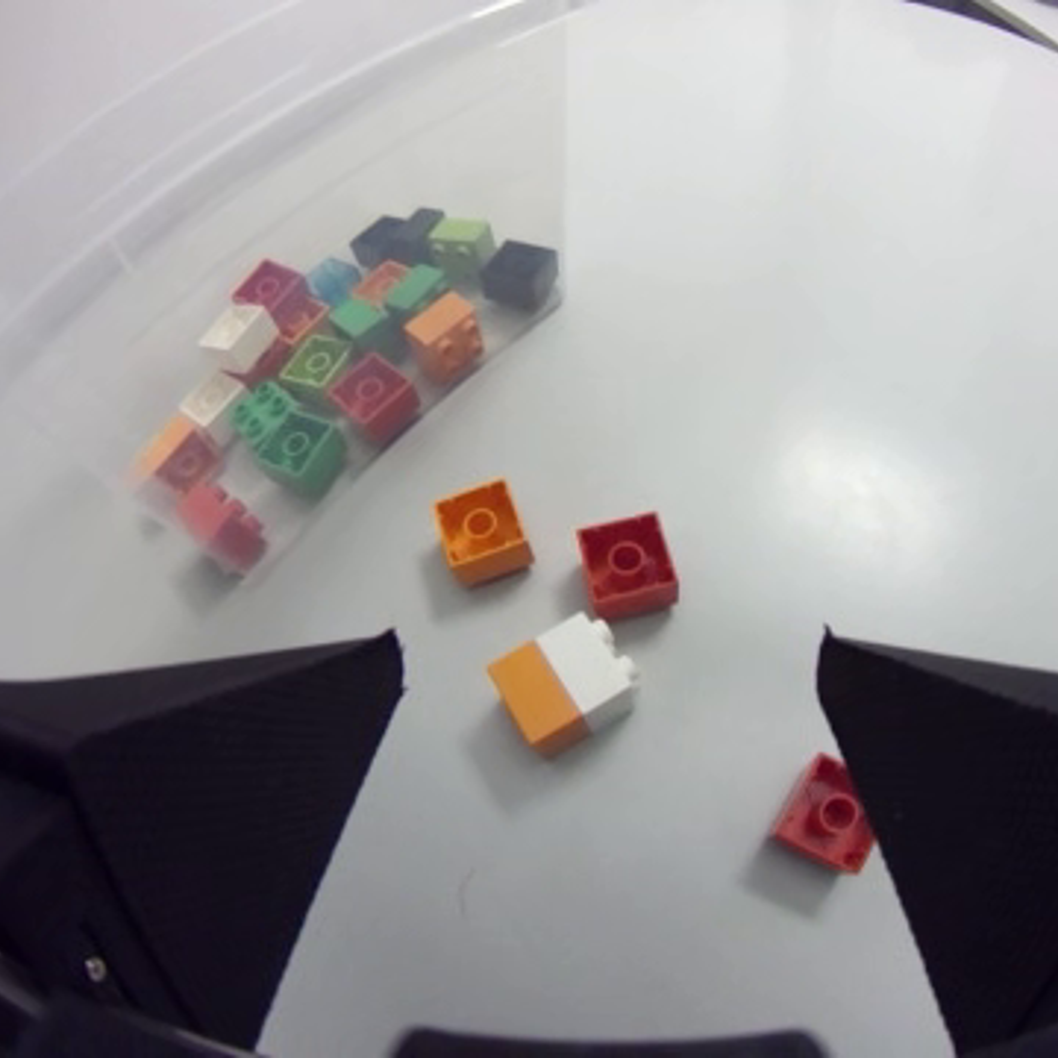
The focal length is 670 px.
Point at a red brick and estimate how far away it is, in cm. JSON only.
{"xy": [627, 559], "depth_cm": 25.0}
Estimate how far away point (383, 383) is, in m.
0.279
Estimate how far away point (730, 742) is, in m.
0.222
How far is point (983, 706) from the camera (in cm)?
6.1
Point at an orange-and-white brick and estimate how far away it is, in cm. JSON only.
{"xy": [562, 686], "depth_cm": 20.9}
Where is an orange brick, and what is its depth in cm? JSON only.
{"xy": [480, 530], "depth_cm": 26.6}
